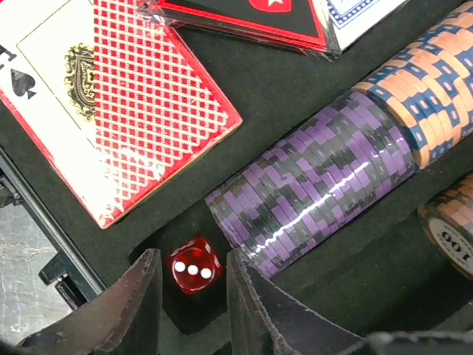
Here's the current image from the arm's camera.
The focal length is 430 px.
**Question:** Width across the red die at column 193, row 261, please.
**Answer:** 1.9 centimetres

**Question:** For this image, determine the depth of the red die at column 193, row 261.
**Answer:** 17.0 centimetres

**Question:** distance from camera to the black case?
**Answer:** 18.6 centimetres

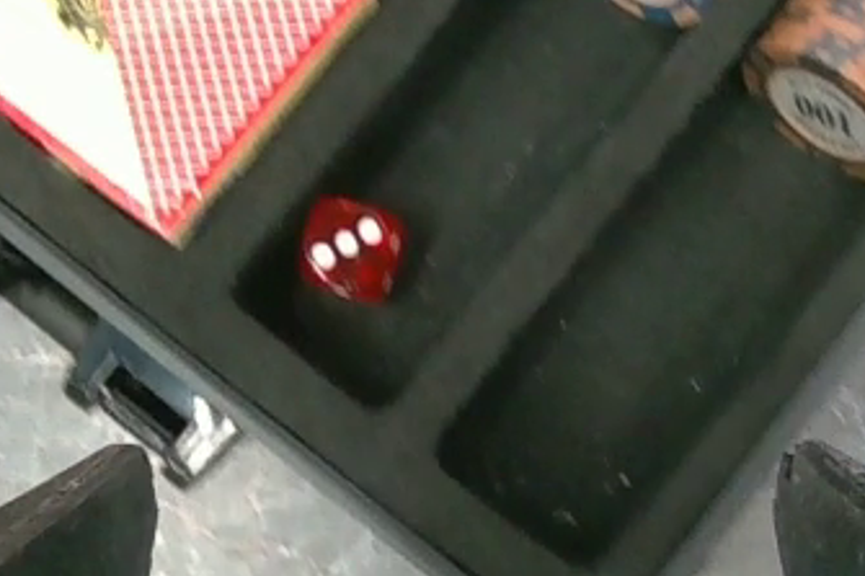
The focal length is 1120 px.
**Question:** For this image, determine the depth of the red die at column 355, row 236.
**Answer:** 22.7 centimetres

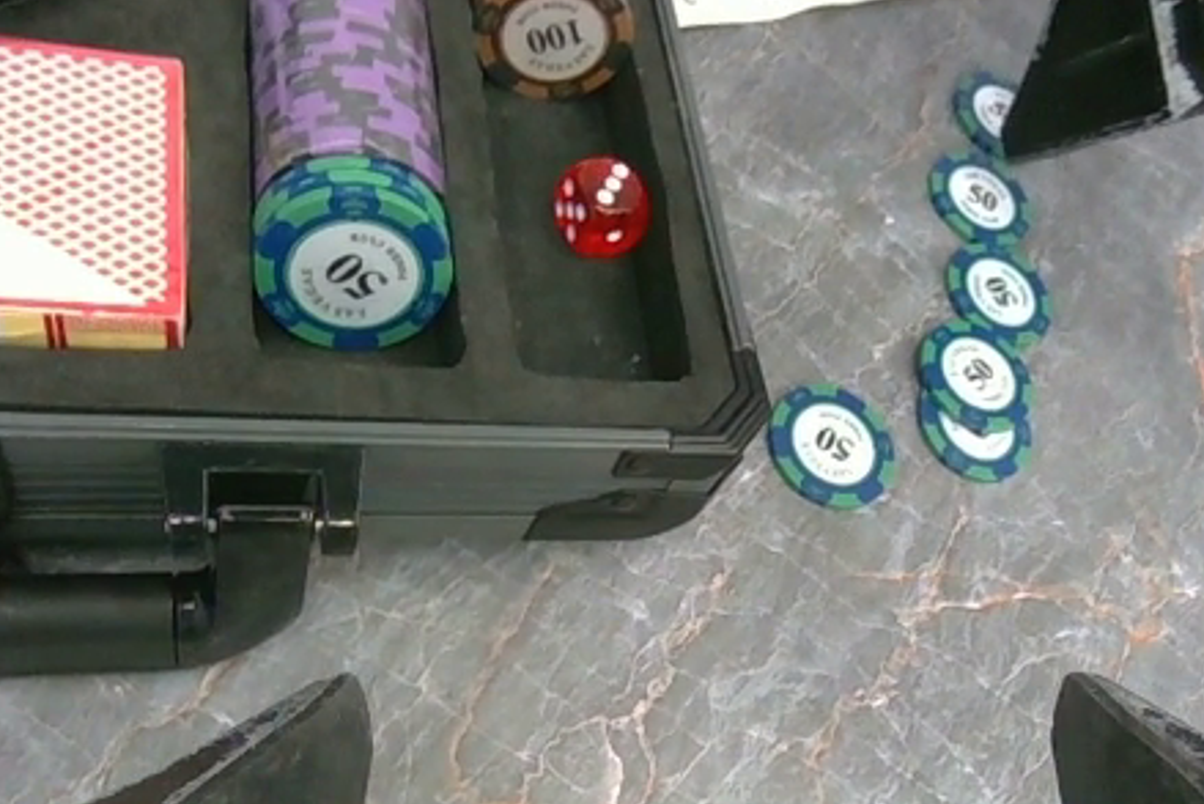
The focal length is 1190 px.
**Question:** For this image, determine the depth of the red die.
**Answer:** 28.4 centimetres

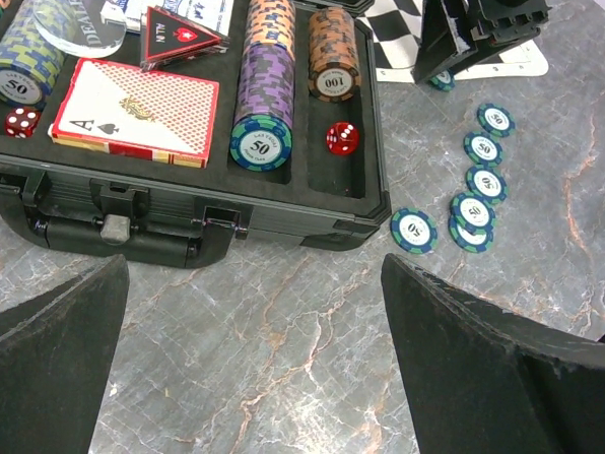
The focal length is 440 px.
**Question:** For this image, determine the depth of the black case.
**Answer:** 26.9 centimetres

